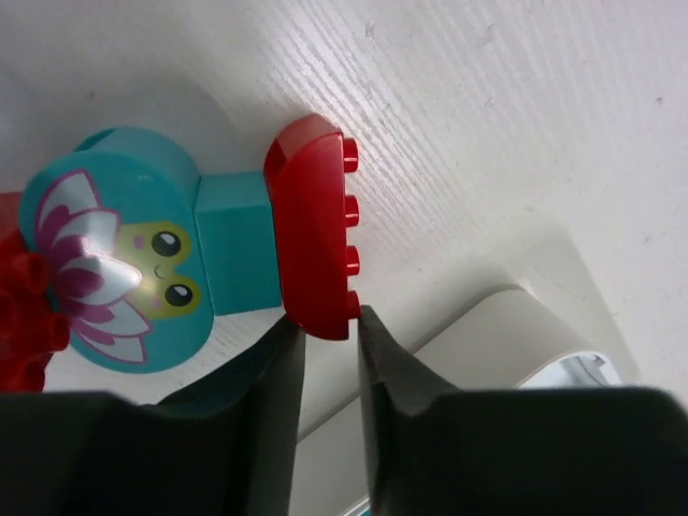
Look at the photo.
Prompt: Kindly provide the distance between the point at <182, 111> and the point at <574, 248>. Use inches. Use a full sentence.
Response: Between the point at <182, 111> and the point at <574, 248>, the distance is 6.3 inches.

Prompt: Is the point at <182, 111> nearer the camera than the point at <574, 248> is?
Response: Yes.

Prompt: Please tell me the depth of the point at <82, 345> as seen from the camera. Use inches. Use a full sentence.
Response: The camera sees the point at <82, 345> at a depth of 4.3 inches.

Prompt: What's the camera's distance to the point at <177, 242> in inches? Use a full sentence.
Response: The distance between the lens and the point at <177, 242> is 4.1 inches.

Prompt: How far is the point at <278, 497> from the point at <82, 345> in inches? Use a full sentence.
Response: Going straight from the point at <278, 497> to the point at <82, 345> covers 2.5 inches.

